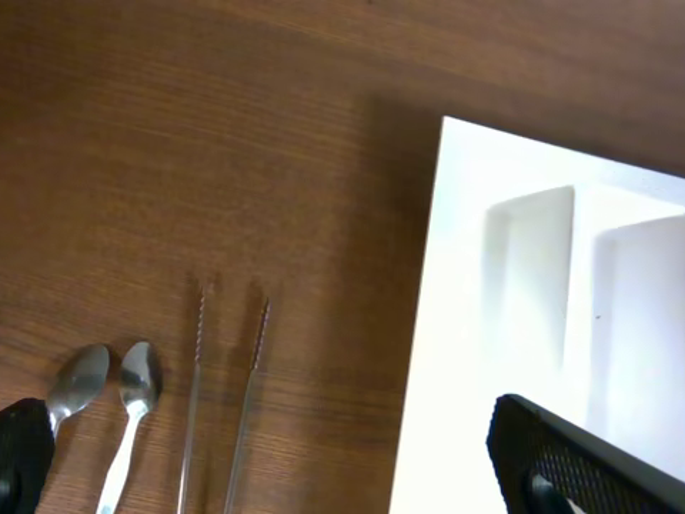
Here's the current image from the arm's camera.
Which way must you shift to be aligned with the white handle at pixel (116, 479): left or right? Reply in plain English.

The white handle at pixel (116, 479) lies to the gripper's left.

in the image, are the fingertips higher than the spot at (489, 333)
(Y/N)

N.

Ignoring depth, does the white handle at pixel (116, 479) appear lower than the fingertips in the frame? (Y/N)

Y.

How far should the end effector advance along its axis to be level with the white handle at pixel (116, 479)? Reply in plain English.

The remaining forward travel before the fingers are even with the white handle at pixel (116, 479) is 11.2 centimeters.

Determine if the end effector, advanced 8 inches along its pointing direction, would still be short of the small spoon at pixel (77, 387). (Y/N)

N.

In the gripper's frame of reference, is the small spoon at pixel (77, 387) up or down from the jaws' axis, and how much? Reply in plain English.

The up/down offset of the small spoon at pixel (77, 387) from the tool axis, in the gripper's frame, is 11.2 centimeters down.

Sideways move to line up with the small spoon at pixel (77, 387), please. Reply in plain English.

The TCP must translate sideways to align with the small spoon at pixel (77, 387), by 11.3 centimeters to the left.

